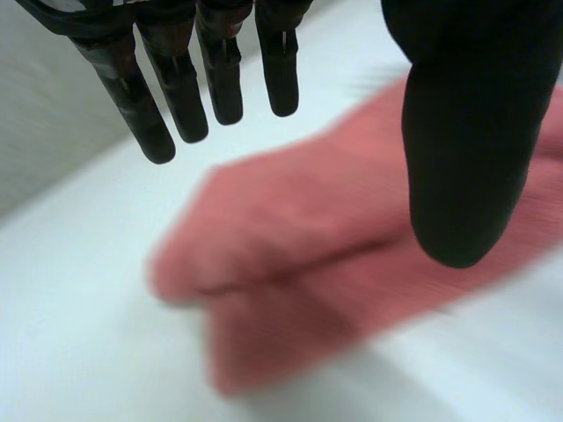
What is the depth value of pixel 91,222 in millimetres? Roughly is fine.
472 mm
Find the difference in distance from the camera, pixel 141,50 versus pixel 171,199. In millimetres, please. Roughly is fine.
230 mm
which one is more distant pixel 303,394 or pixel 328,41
pixel 328,41
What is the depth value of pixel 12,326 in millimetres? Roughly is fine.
360 mm
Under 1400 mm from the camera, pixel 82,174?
yes
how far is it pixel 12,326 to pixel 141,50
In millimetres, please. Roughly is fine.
533 mm
